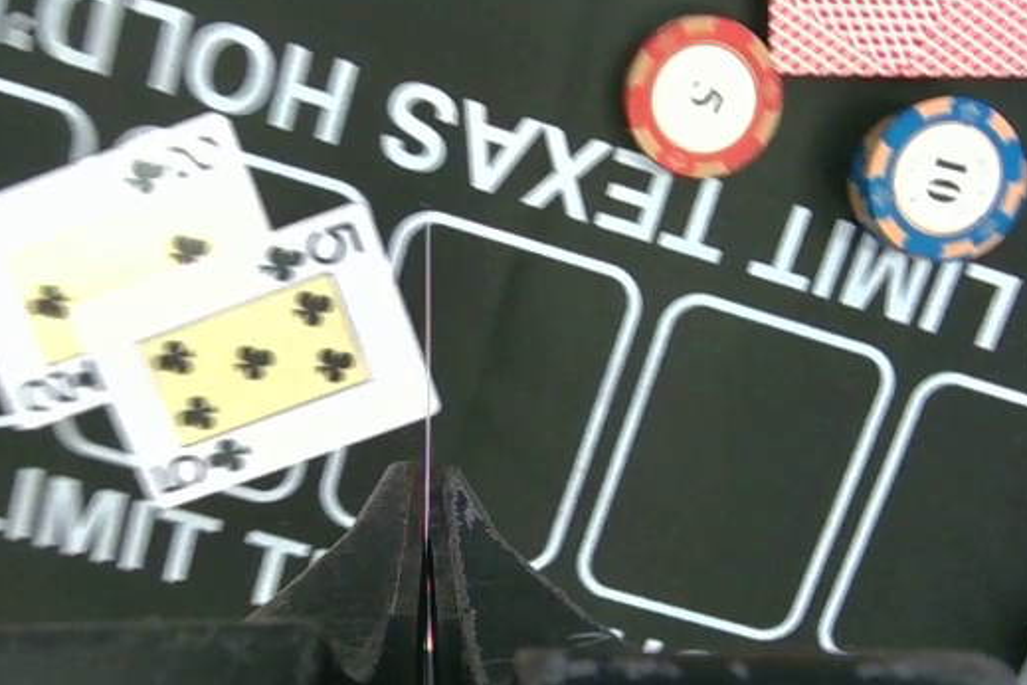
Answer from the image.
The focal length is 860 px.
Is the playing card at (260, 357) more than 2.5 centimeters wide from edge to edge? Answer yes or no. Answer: Yes.
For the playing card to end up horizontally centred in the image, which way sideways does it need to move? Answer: Right.
